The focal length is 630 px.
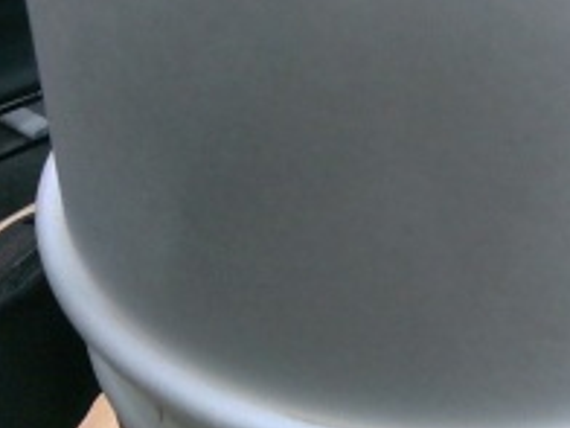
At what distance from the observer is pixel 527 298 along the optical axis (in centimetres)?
4.5

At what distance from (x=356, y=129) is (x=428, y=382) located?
2.2 cm

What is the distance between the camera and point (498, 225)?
0.043 meters

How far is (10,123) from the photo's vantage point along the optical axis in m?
1.714

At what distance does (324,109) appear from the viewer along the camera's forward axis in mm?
42

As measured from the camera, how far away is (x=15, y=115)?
1751 millimetres

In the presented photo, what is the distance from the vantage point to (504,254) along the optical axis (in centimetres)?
4.4

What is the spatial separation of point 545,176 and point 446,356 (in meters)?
0.016

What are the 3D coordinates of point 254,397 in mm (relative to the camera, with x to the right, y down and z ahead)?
(-2, 16, 56)

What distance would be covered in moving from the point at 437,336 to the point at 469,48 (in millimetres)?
22

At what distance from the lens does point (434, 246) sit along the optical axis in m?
0.044

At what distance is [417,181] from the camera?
1.66 inches

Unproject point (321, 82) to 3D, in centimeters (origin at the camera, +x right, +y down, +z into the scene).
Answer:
(0.2, -0.9, 4.1)

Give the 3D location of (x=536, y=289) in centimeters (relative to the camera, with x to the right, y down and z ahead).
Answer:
(1.9, 0.6, 4.5)

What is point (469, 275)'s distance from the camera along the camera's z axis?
0.045 meters
